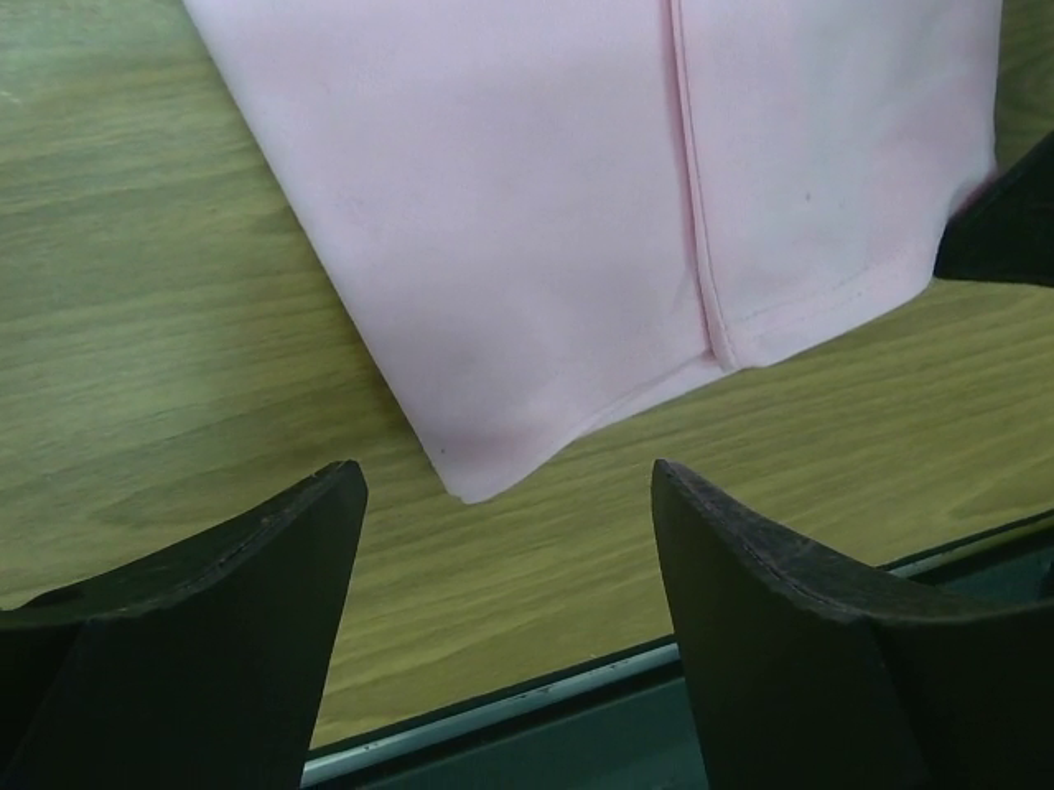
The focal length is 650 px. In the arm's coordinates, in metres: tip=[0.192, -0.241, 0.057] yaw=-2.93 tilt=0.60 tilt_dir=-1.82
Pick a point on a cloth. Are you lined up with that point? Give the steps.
Cloth: at (583, 209)
Going straight down, the gripper lands at: (470, 414)
Offset right in the picture ≈ 0.033 m
Offset up in the picture ≈ 0.056 m
Picture right, in the arm's axes = (cos(yaw), sin(yaw)) = (cos(-2.93), sin(-2.93)) = (-0.978, -0.210)
Picture up, in the arm's axes = (-sin(yaw), cos(yaw)) = (0.210, -0.978)
Move = offset right · picture right + offset up · picture up = 0.033 · (-0.978, -0.210) + 0.056 · (0.210, -0.978) = (-0.021, -0.062) m
Goal = tip + move = (0.192, -0.241) + (-0.021, -0.062) = (0.171, -0.303) m
Distance to move = √((-0.021)² + (-0.062)²) = 0.065 m
Lined up (within 0.02 m)? 0.065 ≥ 0.02, so no
